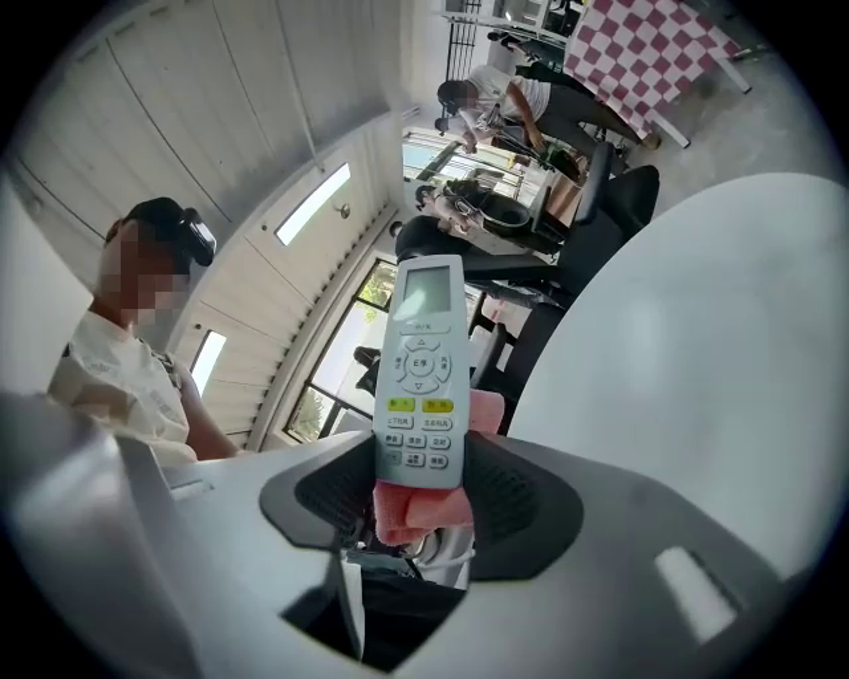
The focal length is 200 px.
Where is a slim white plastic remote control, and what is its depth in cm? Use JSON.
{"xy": [422, 378], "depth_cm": 10.2}
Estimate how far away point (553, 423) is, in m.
0.229
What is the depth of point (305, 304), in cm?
286.4
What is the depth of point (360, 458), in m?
0.081
